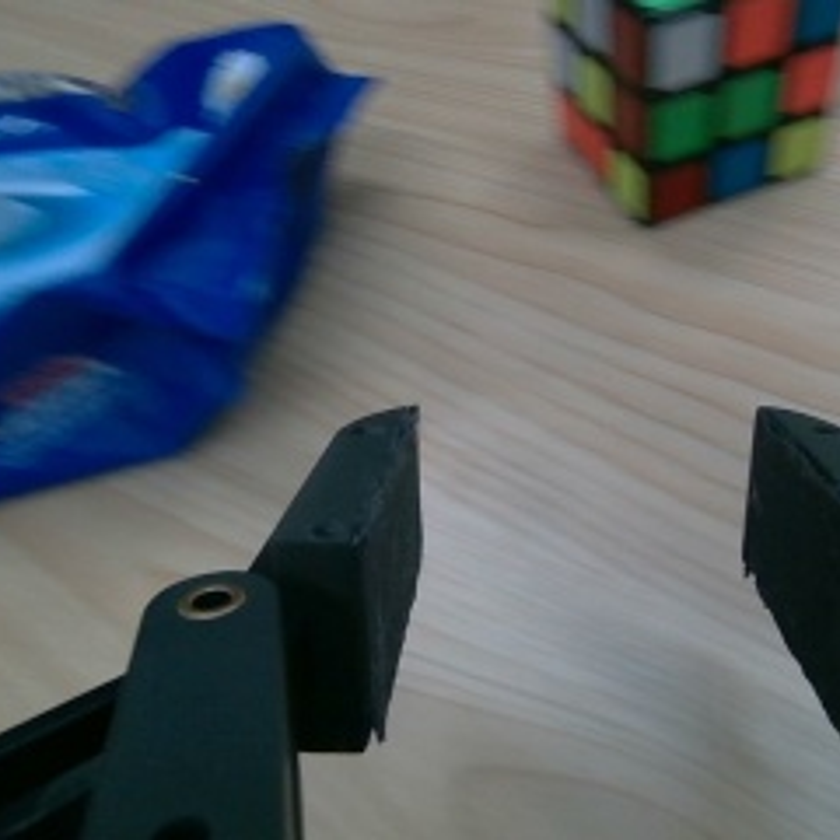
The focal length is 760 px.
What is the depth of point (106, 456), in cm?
17.1
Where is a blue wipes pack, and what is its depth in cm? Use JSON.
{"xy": [54, 225], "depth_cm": 17.9}
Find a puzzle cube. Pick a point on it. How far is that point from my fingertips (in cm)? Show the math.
Where the fingertips would meet: pixel (582, 464), depth ≈ 11.2 cm
Puzzle cube: pixel (691, 78), depth ≈ 17.5 cm
Ahead = object depth - fingertip depth = 17.5 - 11.2 = 6.3 cm
Right of the fingertips ≈ 3.0 cm
Down from the fingertips ≈ -8.5 cm
Total distance = √(ahead² + right² + down²) = √(6.3² + 3.0² + (-8.5)²) = 11.0 cm
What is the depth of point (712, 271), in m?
0.19
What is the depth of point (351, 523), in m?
0.07
